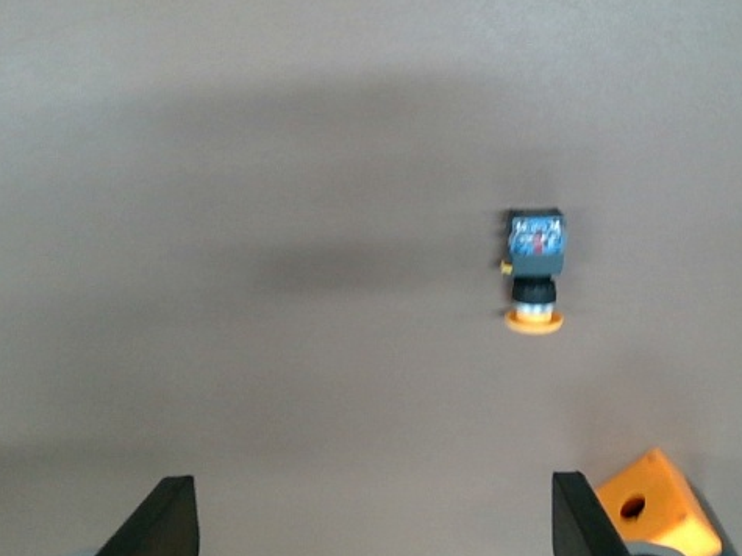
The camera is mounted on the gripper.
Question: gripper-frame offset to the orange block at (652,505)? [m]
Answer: 0.177 m right, 0.135 m down, 0.236 m forward.

